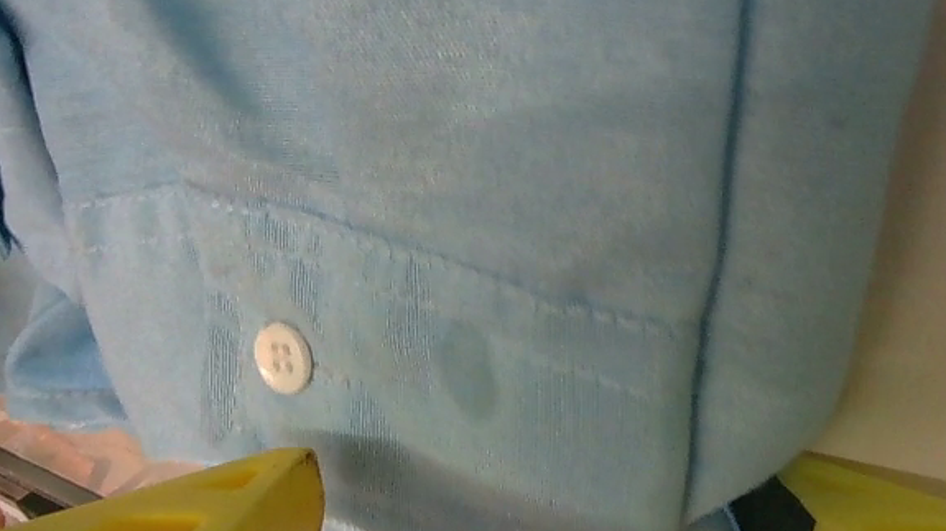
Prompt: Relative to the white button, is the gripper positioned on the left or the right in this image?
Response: right

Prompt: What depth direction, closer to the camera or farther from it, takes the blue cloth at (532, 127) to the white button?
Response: farther

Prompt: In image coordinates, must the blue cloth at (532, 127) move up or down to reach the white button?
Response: down

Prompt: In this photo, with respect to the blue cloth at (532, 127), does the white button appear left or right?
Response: left

